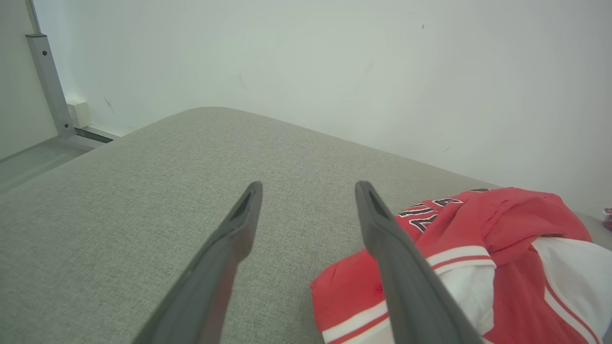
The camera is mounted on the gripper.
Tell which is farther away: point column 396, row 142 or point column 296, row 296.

point column 396, row 142

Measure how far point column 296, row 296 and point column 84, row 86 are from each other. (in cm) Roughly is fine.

99

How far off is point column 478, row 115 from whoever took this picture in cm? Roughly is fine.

56

